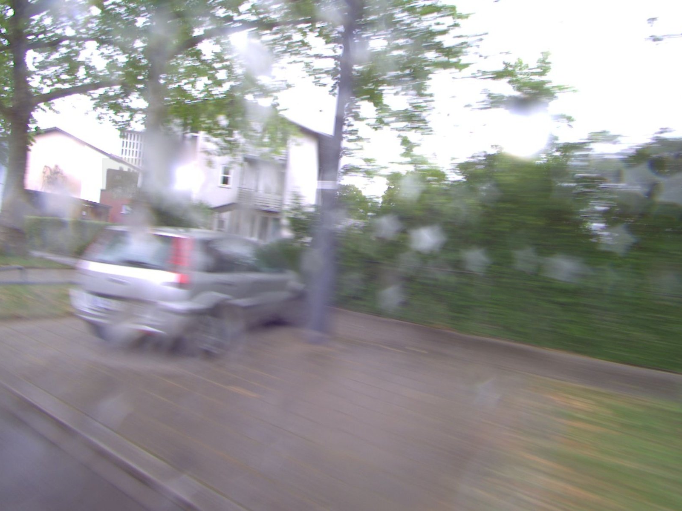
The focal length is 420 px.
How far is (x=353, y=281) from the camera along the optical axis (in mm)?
11027

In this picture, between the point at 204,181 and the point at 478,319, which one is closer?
the point at 478,319

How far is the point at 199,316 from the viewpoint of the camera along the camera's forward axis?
4.95 meters

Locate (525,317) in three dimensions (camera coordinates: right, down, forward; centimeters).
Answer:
(365, 117, 811)

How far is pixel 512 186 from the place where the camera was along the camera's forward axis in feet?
27.7

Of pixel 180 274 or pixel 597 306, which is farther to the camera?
pixel 597 306

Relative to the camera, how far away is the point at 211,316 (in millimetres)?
5190

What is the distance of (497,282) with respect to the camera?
8.45 metres

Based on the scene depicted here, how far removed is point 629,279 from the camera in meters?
7.25

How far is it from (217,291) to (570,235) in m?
6.79

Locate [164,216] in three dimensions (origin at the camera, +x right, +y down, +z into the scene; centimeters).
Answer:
(-686, -143, 1679)

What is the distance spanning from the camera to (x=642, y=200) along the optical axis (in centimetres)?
705

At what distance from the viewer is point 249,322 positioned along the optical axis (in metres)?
6.19

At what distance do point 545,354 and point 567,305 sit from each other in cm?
102

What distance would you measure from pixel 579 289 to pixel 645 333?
1.26 m

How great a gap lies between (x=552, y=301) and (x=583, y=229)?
1.44m

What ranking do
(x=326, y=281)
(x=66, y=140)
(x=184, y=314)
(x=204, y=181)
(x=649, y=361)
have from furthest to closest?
1. (x=66, y=140)
2. (x=204, y=181)
3. (x=649, y=361)
4. (x=326, y=281)
5. (x=184, y=314)

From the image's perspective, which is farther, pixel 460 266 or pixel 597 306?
pixel 460 266

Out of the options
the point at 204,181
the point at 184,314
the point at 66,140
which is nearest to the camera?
the point at 184,314

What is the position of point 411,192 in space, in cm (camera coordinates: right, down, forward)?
(181, -155, 1072)

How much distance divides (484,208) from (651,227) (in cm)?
297

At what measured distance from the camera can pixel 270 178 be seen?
90.4 ft

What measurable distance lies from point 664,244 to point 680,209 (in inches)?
23.6
